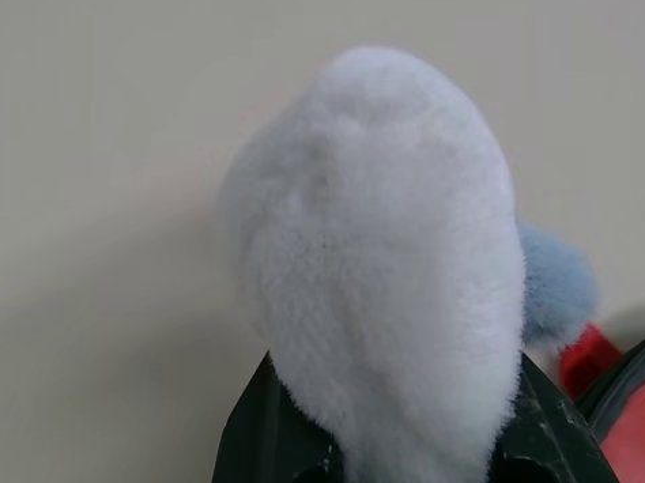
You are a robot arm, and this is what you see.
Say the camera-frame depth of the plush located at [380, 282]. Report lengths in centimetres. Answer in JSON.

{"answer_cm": 6.1}

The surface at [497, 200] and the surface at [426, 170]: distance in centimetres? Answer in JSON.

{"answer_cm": 1.0}

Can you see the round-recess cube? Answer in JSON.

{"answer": false}

